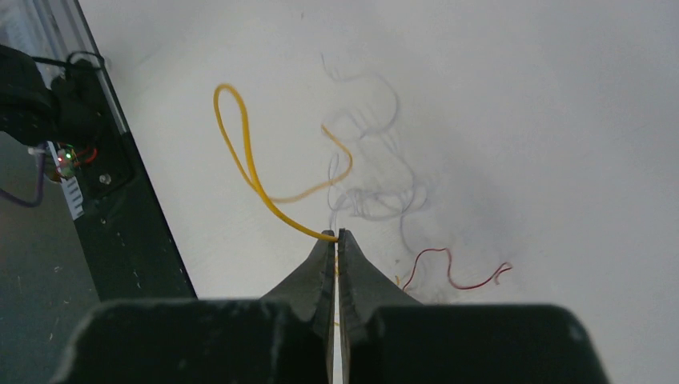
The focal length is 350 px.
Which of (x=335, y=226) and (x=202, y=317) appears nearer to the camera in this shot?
(x=202, y=317)

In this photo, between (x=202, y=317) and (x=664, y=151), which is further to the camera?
(x=664, y=151)

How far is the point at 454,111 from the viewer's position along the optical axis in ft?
1.21

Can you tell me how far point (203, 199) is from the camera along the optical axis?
0.43 m

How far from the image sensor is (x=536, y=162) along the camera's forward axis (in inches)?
13.58

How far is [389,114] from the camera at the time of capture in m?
0.39

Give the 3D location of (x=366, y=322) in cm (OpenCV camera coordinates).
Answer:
(0.4, 1.5, 3.9)

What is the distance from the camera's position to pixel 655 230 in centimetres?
31.5

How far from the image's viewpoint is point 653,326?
0.31 metres

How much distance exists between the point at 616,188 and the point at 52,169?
0.70 m

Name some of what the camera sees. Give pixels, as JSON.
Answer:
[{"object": "yellow cable", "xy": [244, 164]}]

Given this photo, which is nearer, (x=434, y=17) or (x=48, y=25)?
(x=434, y=17)

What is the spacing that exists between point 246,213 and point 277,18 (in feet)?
0.81

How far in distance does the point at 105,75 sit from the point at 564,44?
23.03 inches

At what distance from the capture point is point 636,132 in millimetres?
328

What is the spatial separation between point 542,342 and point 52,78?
2.236 ft

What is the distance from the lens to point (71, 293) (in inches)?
18.48

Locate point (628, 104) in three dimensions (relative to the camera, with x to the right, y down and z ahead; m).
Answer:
(0.288, -0.087, 0.332)
